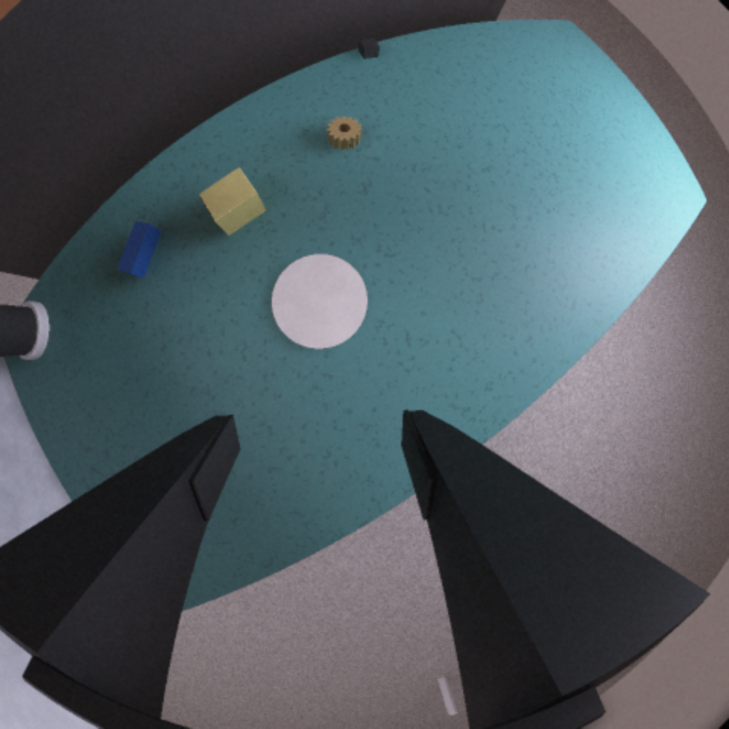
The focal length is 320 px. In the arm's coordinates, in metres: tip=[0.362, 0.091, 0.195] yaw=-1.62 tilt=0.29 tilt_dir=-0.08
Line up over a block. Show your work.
Block: at (233, 201)
Going straight down, the gripper lands at: (332, 375)
Offset right in the picture ≈ -0.096 m
Offset up in the picture ≈ 0.185 m
Picture right, in the arm's axes = (cos(yaw), sin(yaw)) = (cos(-1.62), sin(-1.62)) = (-0.049, -0.999)
Picture up, in the arm's axes = (-sin(yaw), cos(yaw)) = (0.999, -0.049)
Move = offset right × picture right + offset up × picture up = -0.096 × (-0.049, -0.999) + 0.185 × (0.999, -0.049) = (0.190, 0.087) m
Target = tip + move = (0.362, 0.091) + (0.190, 0.087) = (0.552, 0.178) m
Length of the move = √(0.190² + 0.087²) = 0.209 m
Lined up already (within 0.02 m)? 0.209 ≥ 0.02, so no
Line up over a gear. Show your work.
Gear: at (343, 138)
Going straight down, the gripper lands at: (332, 375)
Offset right in the picture ≈ 0.020 m
Offset up in the picture ≈ 0.275 m
Picture right, in the arm's axes = (cos(yaw), sin(yaw)) = (cos(-1.62), sin(-1.62)) = (-0.049, -0.999)
Picture up, in the arm's axes = (-sin(yaw), cos(yaw)) = (0.999, -0.049)
Move = offset right × picture right + offset up × picture up = 0.020 × (-0.049, -0.999) + 0.275 × (0.999, -0.049) = (0.274, -0.033) m
Target = tip + move = (0.362, 0.091) + (0.274, -0.033) = (0.636, 0.058) m
Length of the move = √(0.274² + (-0.033)²) = 0.276 m
Lined up already (within 0.02 m)? 0.276 ≥ 0.02, so no
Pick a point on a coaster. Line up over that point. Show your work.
Coaster: at (319, 301)
Going straight down, the gripper lands at: (332, 375)
Offset right in the picture ≈ -0.011 m
Offset up in the picture ≈ 0.081 m
Picture right, in the arm's axes = (cos(yaw), sin(yaw)) = (cos(-1.62), sin(-1.62)) = (-0.049, -0.999)
Picture up, in the arm's axes = (-sin(yaw), cos(yaw)) = (0.999, -0.049)
Move = offset right × picture right + offset up × picture up = -0.011 × (-0.049, -0.999) + 0.081 × (0.999, -0.049) = (0.081, 0.007) m
Target = tip + move = (0.362, 0.091) + (0.081, 0.007) = (0.443, 0.098) m
Length of the move = √(0.081² + 0.007²) = 0.081 m
Lined up already (within 0.02 m)? 0.081 ≥ 0.02, so no
